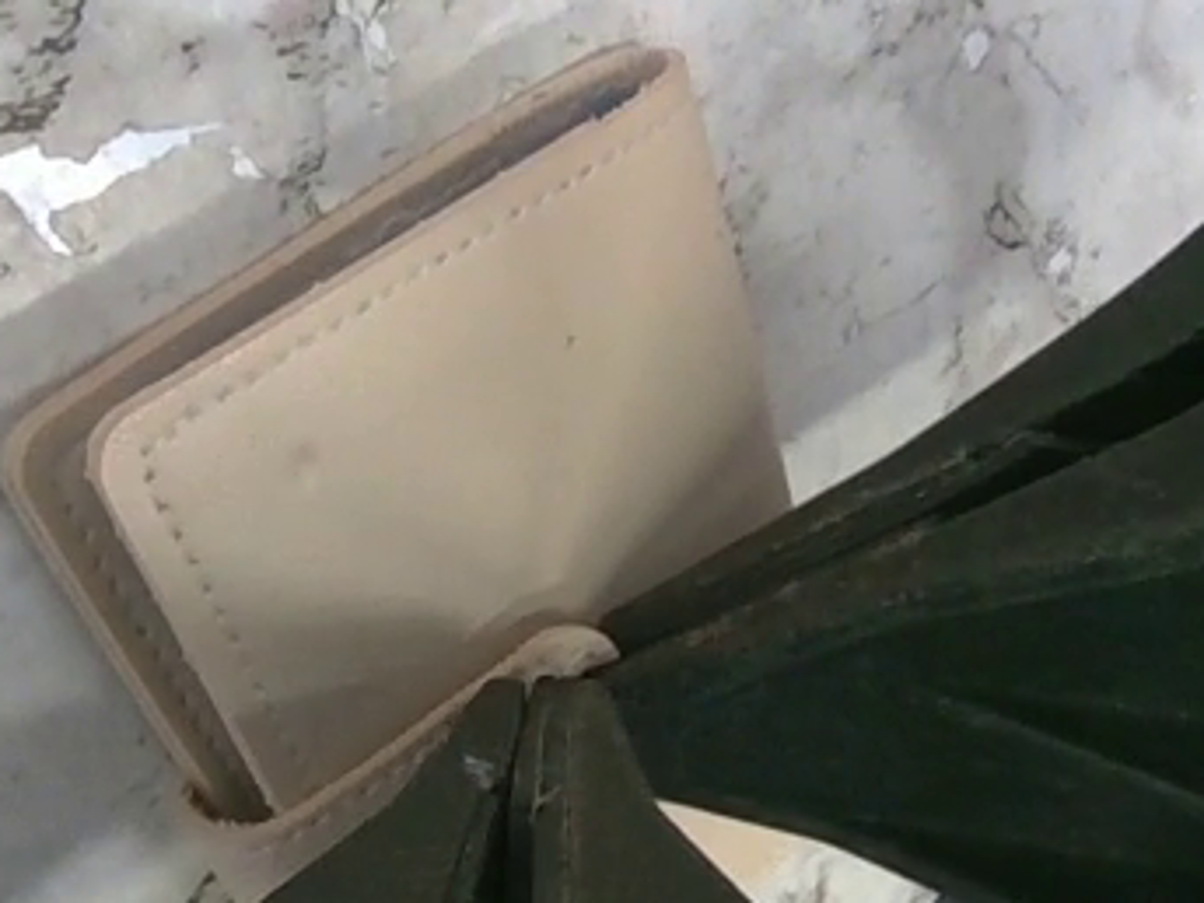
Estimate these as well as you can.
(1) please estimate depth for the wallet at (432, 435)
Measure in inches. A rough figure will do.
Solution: 6
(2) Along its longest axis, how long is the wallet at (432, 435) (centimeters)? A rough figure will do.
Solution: 7
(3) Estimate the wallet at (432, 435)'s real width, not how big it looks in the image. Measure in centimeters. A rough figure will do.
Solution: 5
